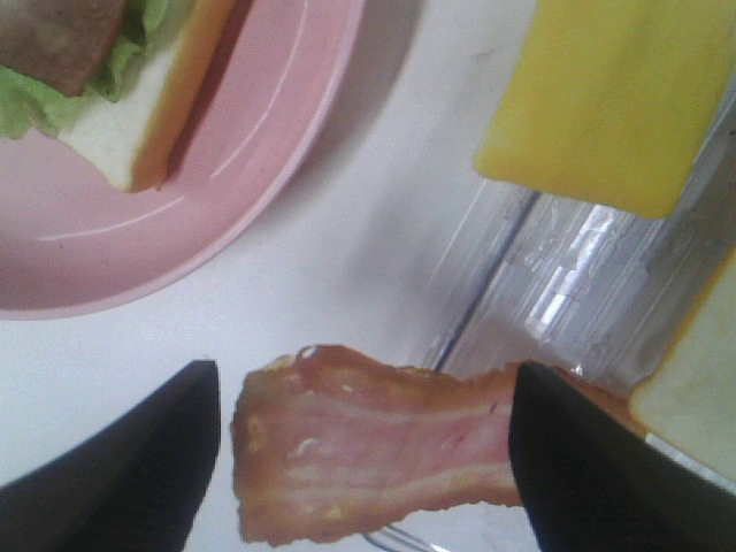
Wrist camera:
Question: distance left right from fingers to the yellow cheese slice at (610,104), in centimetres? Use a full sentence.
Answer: For the fingers to line up with the yellow cheese slice at (610,104), the hand should shift 5.0 cm right.

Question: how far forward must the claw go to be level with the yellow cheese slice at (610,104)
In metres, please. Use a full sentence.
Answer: The approach depth from the fingertips to the yellow cheese slice at (610,104) is about 0.019 m.

